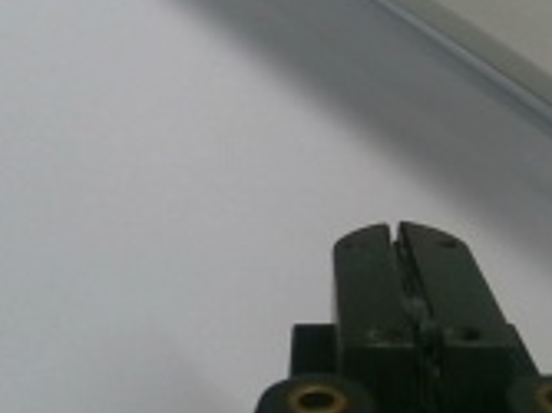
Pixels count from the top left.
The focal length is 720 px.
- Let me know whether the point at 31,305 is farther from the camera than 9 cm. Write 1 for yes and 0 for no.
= 1
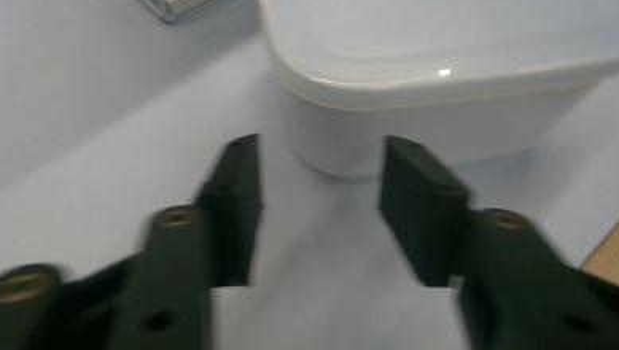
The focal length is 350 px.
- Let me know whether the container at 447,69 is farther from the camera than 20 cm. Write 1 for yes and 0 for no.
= 0
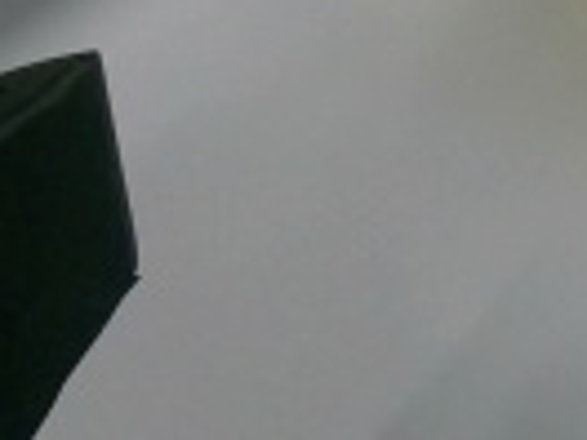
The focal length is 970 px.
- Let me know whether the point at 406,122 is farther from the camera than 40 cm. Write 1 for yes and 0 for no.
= 0
